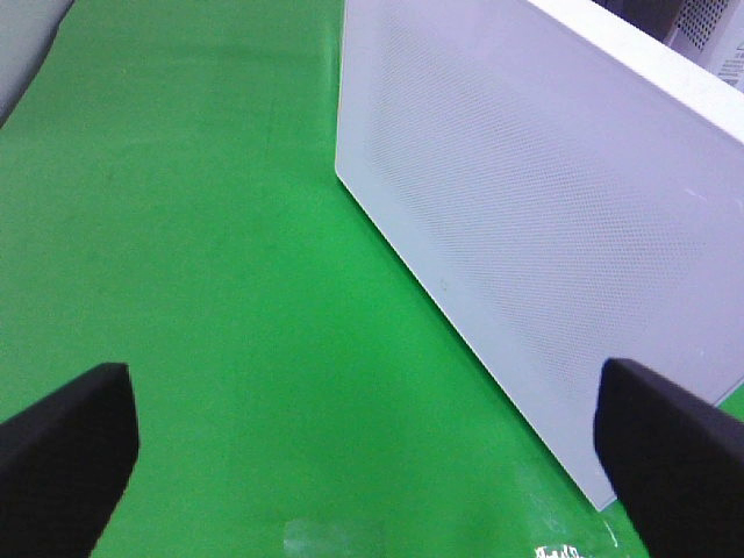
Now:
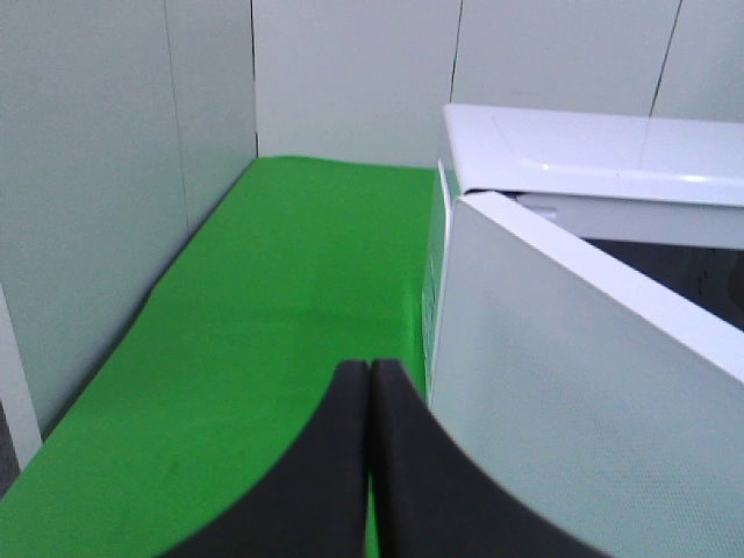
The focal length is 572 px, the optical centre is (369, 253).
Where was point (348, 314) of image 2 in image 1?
[266, 50]
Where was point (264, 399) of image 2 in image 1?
[189, 123]
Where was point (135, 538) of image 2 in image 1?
[85, 227]
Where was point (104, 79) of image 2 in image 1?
out of view
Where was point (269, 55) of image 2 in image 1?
out of view
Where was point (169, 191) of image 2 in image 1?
out of view
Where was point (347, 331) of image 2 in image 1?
[265, 66]
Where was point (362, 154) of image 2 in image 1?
out of view
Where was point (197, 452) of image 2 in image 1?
[130, 165]
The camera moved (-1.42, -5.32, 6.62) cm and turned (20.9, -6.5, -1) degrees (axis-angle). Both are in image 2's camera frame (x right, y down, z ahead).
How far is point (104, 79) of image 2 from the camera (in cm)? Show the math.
In image 1: out of view, so can't triangulate
Depth ~ 58.9 cm
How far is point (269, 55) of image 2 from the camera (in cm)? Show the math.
In image 1: out of view, so can't triangulate
Depth ~ 99.1 cm
